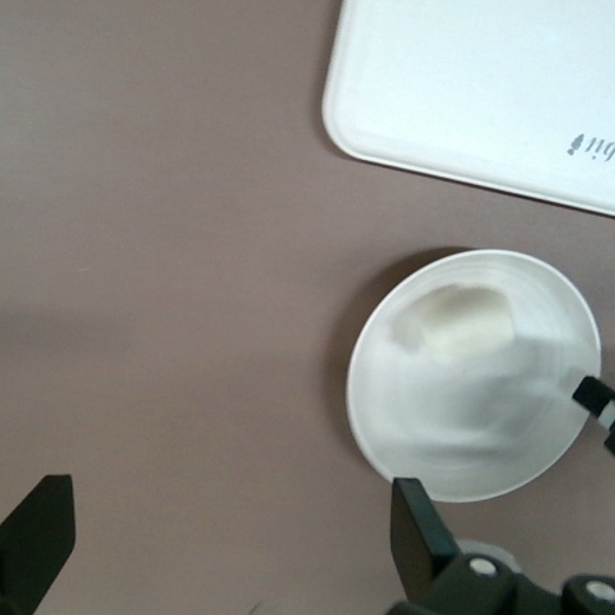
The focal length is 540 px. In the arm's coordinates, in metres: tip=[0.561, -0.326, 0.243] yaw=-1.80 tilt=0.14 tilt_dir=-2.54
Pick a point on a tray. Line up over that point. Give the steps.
Tray: at (550, 84)
Going straight down, the gripper lands at: (218, 332)
Offset right in the image ~ 0.240 m
Offset up in the image ~ 0.173 m
Image right, in the arm's axes = (cos(yaw), sin(yaw)) = (cos(-1.80), sin(-1.80)) = (-0.227, -0.974)
Image up, in the arm's axes = (-sin(yaw), cos(yaw)) = (0.974, -0.227)
Move = offset right * image right + offset up * image up = 0.240 * (-0.227, -0.974) + 0.173 * (0.974, -0.227) = (0.114, -0.273) m
Target = tip + move = (0.561, -0.326) + (0.114, -0.273) = (0.675, -0.599) m
Distance to move = sqrt(0.114**2 + (-0.273)**2) = 0.296 m
Already lined up (within 0.02 m)? 0.296 >= 0.02, so no
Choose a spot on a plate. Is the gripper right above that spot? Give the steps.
Plate: at (473, 425)
Going straight down, the gripper lands at: (218, 332)
Offset right in the image ~ 0.201 m
Offset up in the image ~ -0.084 m
Image right, in the arm's axes = (cos(yaw), sin(yaw)) = (cos(-1.80), sin(-1.80)) = (-0.227, -0.974)
Image up, in the arm's axes = (-sin(yaw), cos(yaw)) = (0.974, -0.227)
Move = offset right * image right + offset up * image up = 0.201 * (-0.227, -0.974) + (-0.084) * (0.974, -0.227) = (-0.127, -0.177) m
Target = tip + move = (0.561, -0.326) + (-0.127, -0.177) = (0.434, -0.503) m
Distance to move = sqrt((-0.127)**2 + (-0.177)**2) = 0.218 m
Lined up (within 0.02 m)? 0.218 >= 0.02, so no
